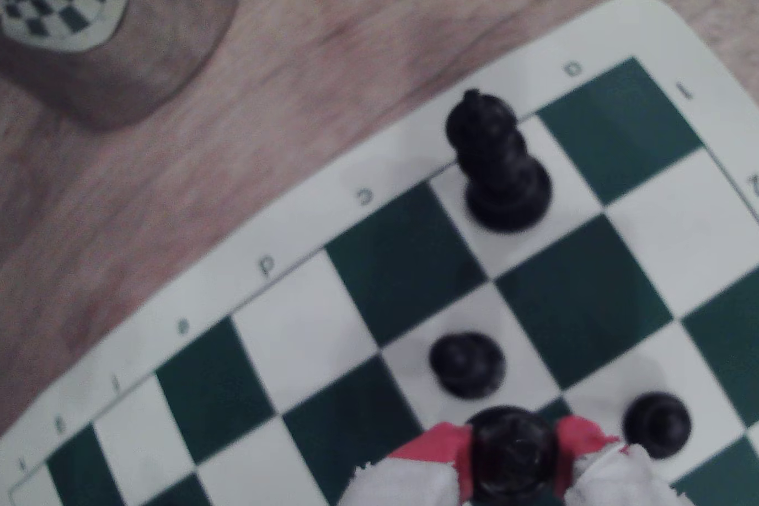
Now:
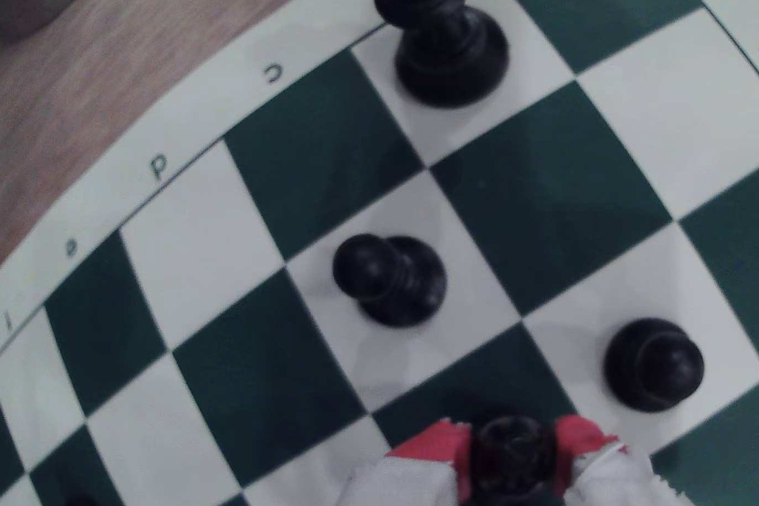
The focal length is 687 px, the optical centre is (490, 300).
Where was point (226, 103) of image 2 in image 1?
[325, 218]
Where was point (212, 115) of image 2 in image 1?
[313, 227]
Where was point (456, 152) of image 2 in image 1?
[514, 268]
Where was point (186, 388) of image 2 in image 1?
[294, 445]
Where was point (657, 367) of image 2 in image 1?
[659, 426]
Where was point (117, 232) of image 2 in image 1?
[228, 317]
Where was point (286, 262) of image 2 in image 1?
[380, 349]
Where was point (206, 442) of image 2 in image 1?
[310, 487]
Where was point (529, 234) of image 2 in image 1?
[568, 330]
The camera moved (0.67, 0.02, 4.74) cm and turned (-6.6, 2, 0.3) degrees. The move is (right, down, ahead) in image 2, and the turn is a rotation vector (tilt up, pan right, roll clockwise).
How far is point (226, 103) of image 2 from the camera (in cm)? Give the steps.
In image 1: (325, 218)
Lens distortion: too large to triangulate
Depth by eye ≈ 14.8 cm
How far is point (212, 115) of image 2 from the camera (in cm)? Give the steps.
In image 1: (313, 227)
Lens distortion: too large to triangulate
Depth by eye ≈ 14.8 cm
